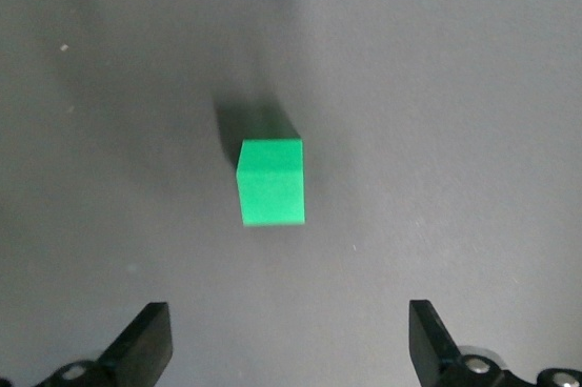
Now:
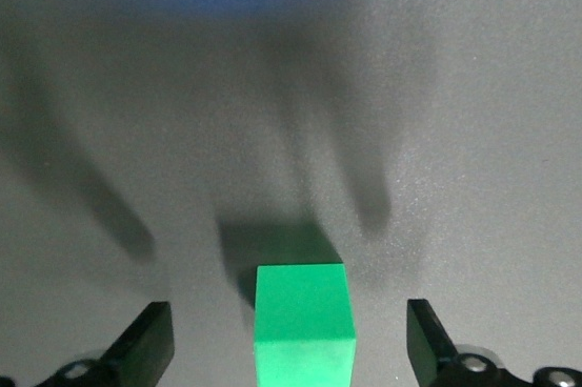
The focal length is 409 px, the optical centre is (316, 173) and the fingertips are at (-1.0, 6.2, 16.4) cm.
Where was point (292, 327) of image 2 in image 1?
[262, 165]
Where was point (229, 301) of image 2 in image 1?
[224, 168]
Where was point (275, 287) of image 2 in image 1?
[253, 149]
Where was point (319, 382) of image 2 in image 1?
[283, 212]
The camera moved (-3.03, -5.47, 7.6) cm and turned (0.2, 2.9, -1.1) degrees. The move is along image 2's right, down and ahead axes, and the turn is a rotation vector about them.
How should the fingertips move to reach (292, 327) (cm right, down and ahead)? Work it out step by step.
In image 1: (262, 165)
Lens distortion: small
Without the rotation = (262, 165) rotated by (-0.2, -2.9, 1.1) degrees = (241, 165)
Shift in y = 165 - 327 = -162 px
Pixels from centre = 165 - 173 = -8 px
Depth = (focal length · move down - pixels from centre · move ahead) / shift = (409 · (-5.47) - (-8) · 7.6) / (-162) = (-2237.23 - (-60.8)) / (-162) = -2176.43 / (-162) = 13.4 cm
Right of the camera = (x - centre x) · depth / focal length = (292 - 316) · 13.4 / 409 = -0.8 cm
Down from the camera = (y - centre y) · depth / focal length = (327 - 173) · 13.4 / 409 = 5.0 cm
From the fingertips = (right, down, depth) - fingertips = (-0.8, 5.0, 13.4) - (-1.0, 6.2, 16.4) = (0.2, -1.2, -3.0) cm
Would closing now pinch that exact spot? maybe
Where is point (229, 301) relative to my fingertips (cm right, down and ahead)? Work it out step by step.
In image 1: (224, 168)
Lens distortion: small
Without the rotation = (224, 168) rotated by (-0.2, -2.9, 1.1) degrees = (202, 167)
Shift in y = 167 - 301 = -134 px
Pixels from centre = 167 - 173 = -6 px
Depth = (focal length · move down - pixels from centre · move ahead) / shift = (409 · (-5.47) - (-6) · 7.6) / (-134) = (-2237.23 - (-45.6)) / (-134) = -2191.63 / (-134) = 16.4 cm
Right of the camera = (x - centre x) · depth / focal length = (229 - 316) · 16.4 / 409 = -3.5 cm
Down from the camera = (y - centre y) · depth / focal length = (301 - 173) · 16.4 / 409 = 5.1 cm
From the fingertips = (right, down, depth) - fingertips = (-3.5, 5.1, 16.4) - (-1.0, 6.2, 16.4) = (-2.5, -1.1, 0.0) cm
Would closing now pinch that exact spot? maybe
